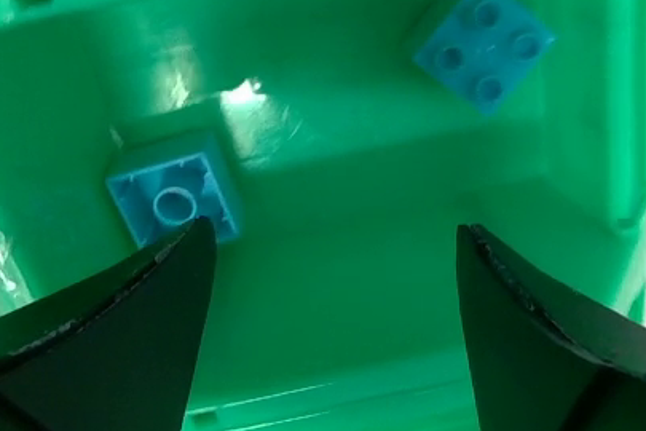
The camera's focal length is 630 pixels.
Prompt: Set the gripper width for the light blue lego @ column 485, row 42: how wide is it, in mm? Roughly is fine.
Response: around 34 millimeters

